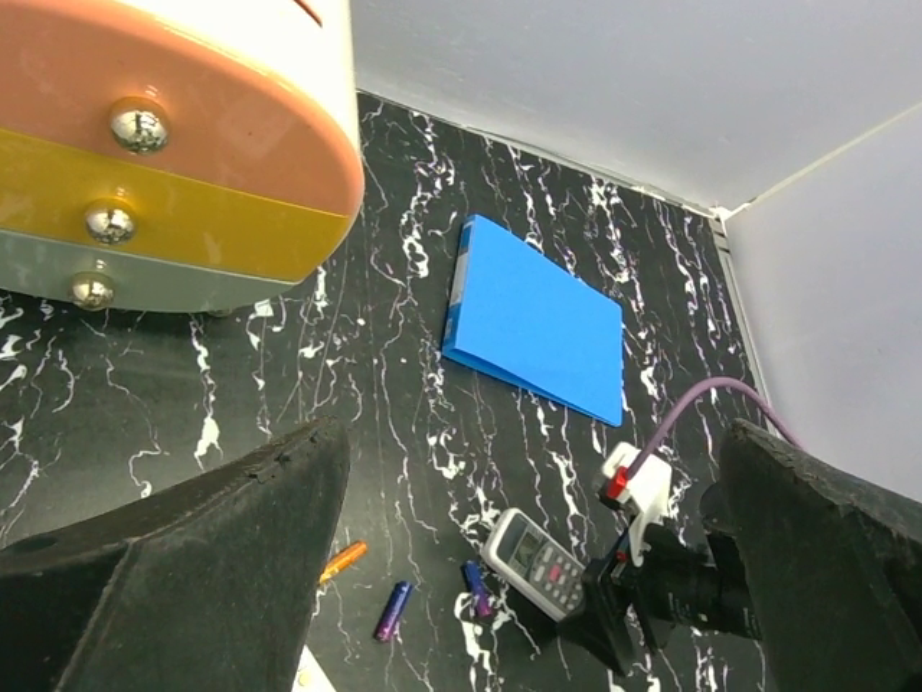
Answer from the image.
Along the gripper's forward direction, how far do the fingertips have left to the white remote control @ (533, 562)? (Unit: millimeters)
125

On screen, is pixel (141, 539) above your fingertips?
no

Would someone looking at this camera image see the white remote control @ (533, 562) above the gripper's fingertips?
no

